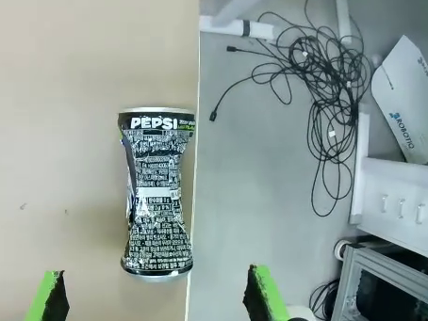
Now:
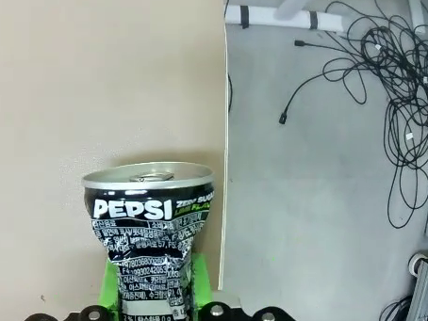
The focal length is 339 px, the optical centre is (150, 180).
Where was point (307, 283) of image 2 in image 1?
[239, 267]
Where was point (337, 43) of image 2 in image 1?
[267, 50]
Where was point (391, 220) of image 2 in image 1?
[315, 210]
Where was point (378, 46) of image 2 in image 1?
[305, 53]
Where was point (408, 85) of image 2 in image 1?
[332, 88]
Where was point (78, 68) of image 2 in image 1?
[105, 45]
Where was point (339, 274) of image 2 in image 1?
[269, 258]
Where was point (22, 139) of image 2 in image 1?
[60, 91]
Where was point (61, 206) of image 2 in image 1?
[87, 138]
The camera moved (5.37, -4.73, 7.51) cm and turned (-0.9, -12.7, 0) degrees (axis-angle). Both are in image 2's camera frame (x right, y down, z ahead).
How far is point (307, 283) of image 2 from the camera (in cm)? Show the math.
Same point in image 1: (239, 267)
Lens distortion: too large to triangulate
Depth by eye ≈ 106.3 cm
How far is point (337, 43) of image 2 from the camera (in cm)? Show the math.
Same point in image 1: (267, 50)
Lens distortion: too large to triangulate
Depth by eye ≈ 93.7 cm
